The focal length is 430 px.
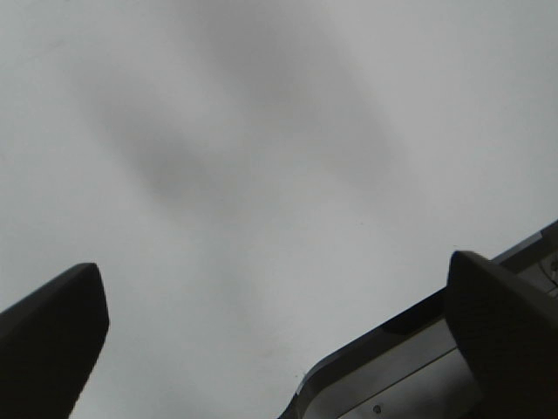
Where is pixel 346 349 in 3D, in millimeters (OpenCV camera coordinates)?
(52, 120, 327)

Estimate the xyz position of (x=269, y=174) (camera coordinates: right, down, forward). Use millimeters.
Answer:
(-5, -11, 293)

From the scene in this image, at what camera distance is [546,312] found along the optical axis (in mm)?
86

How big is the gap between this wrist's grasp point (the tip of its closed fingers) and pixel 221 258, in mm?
182

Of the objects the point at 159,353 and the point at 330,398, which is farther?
the point at 330,398

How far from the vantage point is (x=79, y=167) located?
10.89 inches

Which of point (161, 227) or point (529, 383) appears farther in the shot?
point (161, 227)

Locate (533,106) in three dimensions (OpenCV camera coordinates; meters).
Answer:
(0.184, -0.060, 0.312)

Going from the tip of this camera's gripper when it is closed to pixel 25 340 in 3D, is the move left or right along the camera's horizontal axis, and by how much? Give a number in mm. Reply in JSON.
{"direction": "left", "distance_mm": 50}

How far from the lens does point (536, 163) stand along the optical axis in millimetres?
319

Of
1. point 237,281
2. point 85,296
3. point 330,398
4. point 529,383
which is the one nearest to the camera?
point 529,383

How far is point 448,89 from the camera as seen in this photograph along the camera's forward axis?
30.1cm

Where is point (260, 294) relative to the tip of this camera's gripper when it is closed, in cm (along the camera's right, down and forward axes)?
(-1.2, 4.2, 18.5)

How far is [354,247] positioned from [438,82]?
0.129 m

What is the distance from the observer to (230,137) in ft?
0.938

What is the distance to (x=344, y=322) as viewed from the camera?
0.318 metres

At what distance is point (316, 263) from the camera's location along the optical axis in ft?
1.011

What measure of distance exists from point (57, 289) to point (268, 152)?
20.2 cm

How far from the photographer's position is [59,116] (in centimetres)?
27.0

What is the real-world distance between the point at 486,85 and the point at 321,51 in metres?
0.120

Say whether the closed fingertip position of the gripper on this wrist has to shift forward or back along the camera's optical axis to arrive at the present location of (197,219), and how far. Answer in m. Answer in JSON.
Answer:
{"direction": "forward", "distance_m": 0.171}

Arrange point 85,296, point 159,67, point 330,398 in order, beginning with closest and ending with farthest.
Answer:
point 85,296 → point 159,67 → point 330,398

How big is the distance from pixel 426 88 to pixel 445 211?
8.9 centimetres

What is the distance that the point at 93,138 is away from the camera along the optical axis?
0.902ft

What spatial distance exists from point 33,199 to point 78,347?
20.4cm

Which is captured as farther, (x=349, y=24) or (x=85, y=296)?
(x=349, y=24)

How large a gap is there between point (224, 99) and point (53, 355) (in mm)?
210
